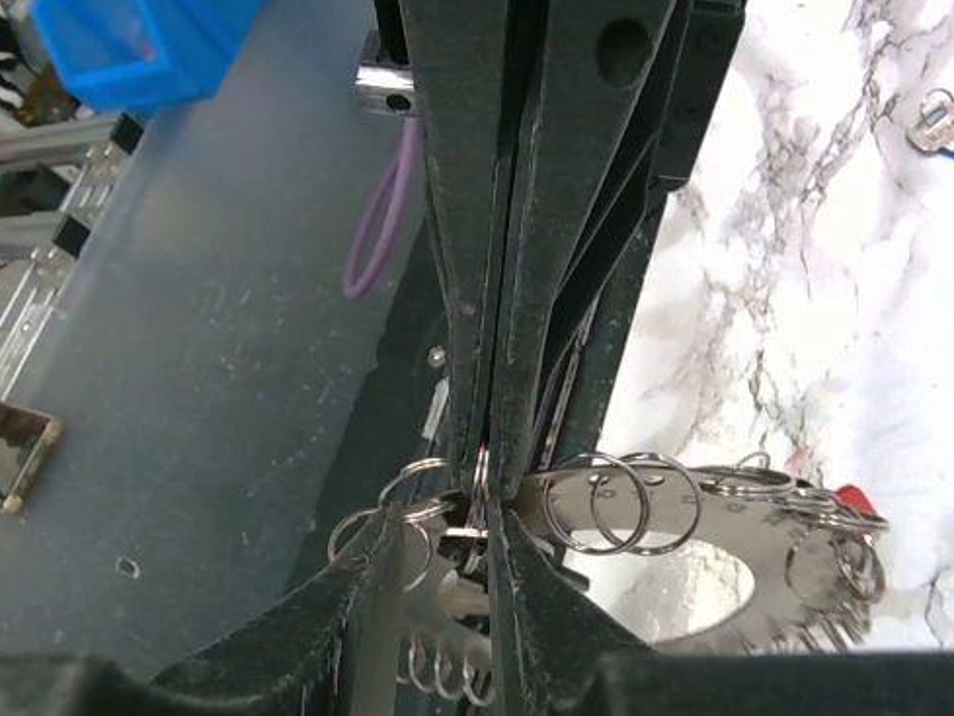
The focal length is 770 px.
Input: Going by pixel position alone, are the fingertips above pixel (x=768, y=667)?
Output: Yes.
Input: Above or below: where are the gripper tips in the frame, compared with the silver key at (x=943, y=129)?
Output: The gripper tips appear below the silver key at (x=943, y=129) in the frame.
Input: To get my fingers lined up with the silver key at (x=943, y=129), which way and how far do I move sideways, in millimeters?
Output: That's 224 millimeters to the right.
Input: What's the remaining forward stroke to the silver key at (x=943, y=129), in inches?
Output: Roughly 9.8 inches ahead of the tips.
